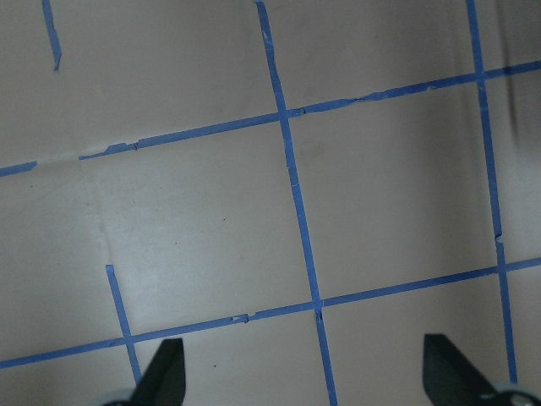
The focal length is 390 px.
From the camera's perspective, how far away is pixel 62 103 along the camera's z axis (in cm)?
45.9

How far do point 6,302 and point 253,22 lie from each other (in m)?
0.460

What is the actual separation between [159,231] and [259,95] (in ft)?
0.675

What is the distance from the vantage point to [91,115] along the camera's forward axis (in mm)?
461

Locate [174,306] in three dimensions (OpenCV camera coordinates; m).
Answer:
(-0.128, 0.135, 0.495)

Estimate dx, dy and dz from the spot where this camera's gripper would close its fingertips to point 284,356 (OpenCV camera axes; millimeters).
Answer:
(1, 143, 347)

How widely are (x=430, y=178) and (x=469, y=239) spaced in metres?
0.093

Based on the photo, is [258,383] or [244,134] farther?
[258,383]

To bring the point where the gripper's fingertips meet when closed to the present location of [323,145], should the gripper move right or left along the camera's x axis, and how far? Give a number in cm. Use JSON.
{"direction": "right", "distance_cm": 4.7}

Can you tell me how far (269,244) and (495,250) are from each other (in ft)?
0.938

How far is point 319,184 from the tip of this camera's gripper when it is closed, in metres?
0.330

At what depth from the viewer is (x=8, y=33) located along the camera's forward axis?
1.466 feet

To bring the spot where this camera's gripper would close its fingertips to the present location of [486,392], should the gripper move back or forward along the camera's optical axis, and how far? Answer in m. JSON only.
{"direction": "back", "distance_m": 0.050}

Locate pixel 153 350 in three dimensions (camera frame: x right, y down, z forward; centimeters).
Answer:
(-15.7, 19.4, 50.3)

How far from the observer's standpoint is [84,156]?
18.41 inches

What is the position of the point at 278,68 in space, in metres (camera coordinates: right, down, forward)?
(0.004, -0.155, 0.458)

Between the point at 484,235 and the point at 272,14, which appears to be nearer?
the point at 272,14

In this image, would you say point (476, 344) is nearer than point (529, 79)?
No

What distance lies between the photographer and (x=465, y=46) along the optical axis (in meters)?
0.457

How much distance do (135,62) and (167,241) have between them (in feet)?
0.708

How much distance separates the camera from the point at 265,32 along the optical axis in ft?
1.483

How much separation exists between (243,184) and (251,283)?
0.412ft

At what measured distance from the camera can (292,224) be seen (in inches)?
19.02

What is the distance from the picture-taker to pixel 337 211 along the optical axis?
482mm

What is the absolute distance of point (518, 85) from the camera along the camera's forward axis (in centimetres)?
46.4
